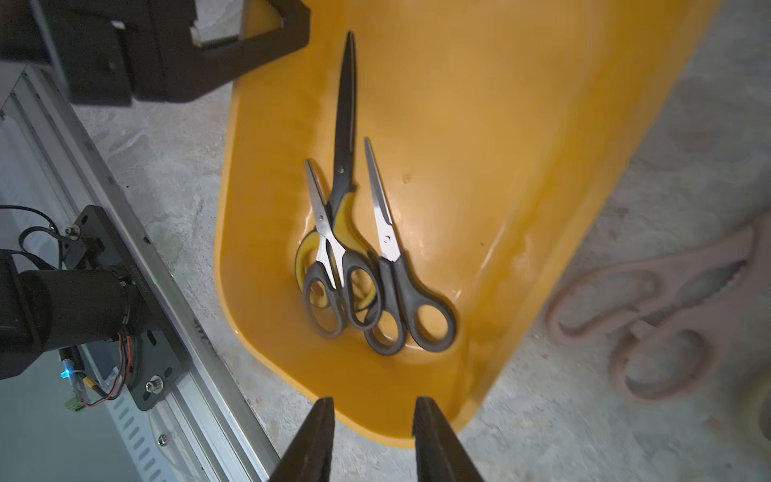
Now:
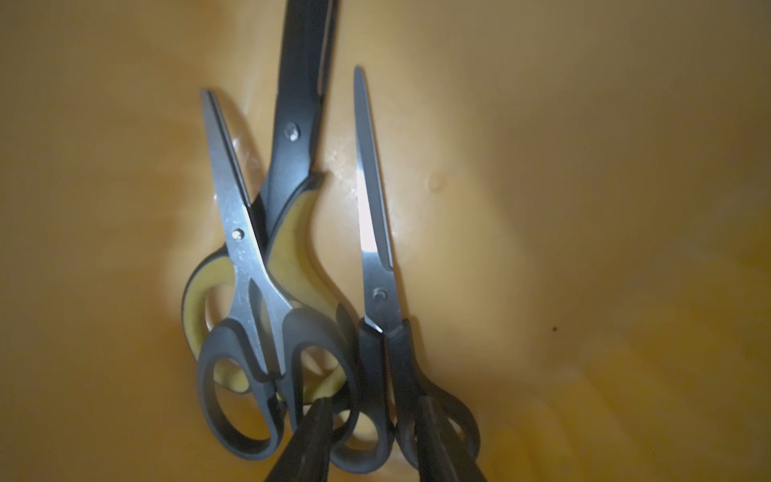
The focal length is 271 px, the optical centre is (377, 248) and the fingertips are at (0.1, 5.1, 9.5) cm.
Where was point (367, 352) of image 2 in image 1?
[387, 273]
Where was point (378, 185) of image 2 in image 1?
[382, 181]
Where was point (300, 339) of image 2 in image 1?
[350, 265]
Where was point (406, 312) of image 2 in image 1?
[402, 247]
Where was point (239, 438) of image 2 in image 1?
[323, 333]
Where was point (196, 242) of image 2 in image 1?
[301, 230]
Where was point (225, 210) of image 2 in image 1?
[314, 208]
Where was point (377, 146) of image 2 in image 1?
[379, 162]
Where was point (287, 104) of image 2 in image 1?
[338, 158]
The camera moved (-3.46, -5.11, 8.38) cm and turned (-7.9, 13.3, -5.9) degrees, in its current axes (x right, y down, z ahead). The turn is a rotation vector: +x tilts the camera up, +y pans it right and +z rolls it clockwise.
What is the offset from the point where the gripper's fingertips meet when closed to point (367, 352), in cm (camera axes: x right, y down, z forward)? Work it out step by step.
Same point in image 1: (387, 273)
Lens distortion: small
Corrected for the turn = (387, 273) rotated by (7.9, -13.3, 5.9) degrees = (323, 233)
Shift in y = 233 − 352 = -119 px
Pixels from centre = 233 − 248 = -15 px
Depth = (focal length × move down − pixels from centre × move ahead) / shift = (271 × (-5.11) − (-15) × 8.38) / (-119) = (-1384.81 − (-125.7)) / (-119) = -1259.11 / (-119) = 10.6 cm
Right of the camera ≈ -0.4 cm
Down from the camera ≈ 3.8 cm
From the fingertips = (right, down, depth) − fingertips = (-0.4, 3.8, 10.6) − (0.1, 5.1, 9.5) = (-0.5, -1.3, 1.1) cm
Between the fingers? maybe
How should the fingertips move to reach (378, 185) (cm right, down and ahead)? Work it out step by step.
Same point in image 1: (382, 181)
Lens distortion: small
Corrected for the turn = (382, 181) rotated by (7.9, -13.3, 5.9) degrees = (326, 135)
Shift in x = 326 − 378 = -52 px
Pixels from centre = 326 − 377 = -51 px
Depth = (focal length × move right − pixels from centre × move ahead) / shift = (271 × (-3.46) − (-51) × 8.38) / (-52) = (-937.66 − (-427.38)) / (-52) = -510.28 / (-52) = 9.8 cm
Right of the camera ≈ 0.0 cm
Down from the camera ≈ -2.1 cm
From the fingertips = (right, down, depth) − fingertips = (0.0, -2.1, 9.8) − (0.1, 5.1, 9.5) = (-0.1, -7.2, 0.3) cm
Between the fingers? no
